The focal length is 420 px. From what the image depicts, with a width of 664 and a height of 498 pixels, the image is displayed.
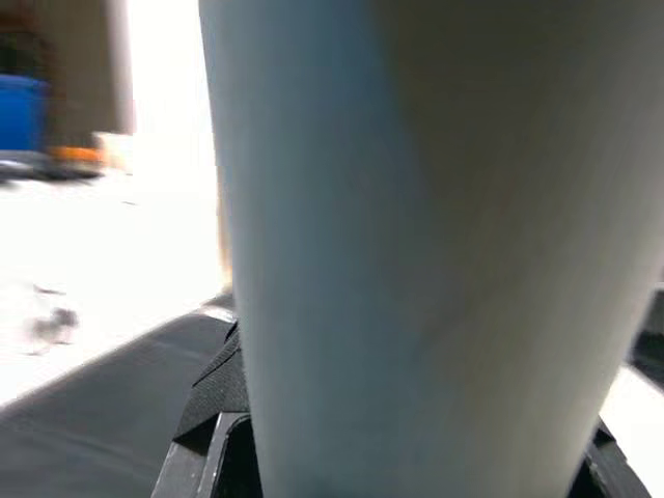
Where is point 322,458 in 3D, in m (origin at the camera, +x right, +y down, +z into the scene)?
(-0.001, 0.029, 0.058)

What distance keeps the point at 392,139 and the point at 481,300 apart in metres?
0.02

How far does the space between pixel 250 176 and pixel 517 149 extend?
0.03m

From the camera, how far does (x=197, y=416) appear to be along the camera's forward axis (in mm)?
67

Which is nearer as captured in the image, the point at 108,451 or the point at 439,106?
the point at 439,106

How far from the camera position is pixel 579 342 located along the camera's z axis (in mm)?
50

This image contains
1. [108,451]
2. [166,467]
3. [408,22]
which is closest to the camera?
[408,22]

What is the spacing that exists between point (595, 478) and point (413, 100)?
0.197 feet

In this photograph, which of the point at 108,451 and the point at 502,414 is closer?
the point at 502,414

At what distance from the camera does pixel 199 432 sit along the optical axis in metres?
0.07

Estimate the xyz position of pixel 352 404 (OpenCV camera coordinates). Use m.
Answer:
(0.003, 0.020, 0.053)

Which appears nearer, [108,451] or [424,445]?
[424,445]

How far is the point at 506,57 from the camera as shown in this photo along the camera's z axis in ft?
0.12

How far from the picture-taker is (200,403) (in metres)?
0.07

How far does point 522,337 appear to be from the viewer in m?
0.05

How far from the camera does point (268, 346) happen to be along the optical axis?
0.06 metres

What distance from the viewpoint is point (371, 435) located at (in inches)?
2.13

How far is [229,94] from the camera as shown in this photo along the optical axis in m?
0.04

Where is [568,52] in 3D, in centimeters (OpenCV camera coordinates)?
(2.1, -1.7, 3.7)

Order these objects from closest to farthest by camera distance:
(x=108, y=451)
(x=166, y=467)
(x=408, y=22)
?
(x=408, y=22) → (x=166, y=467) → (x=108, y=451)
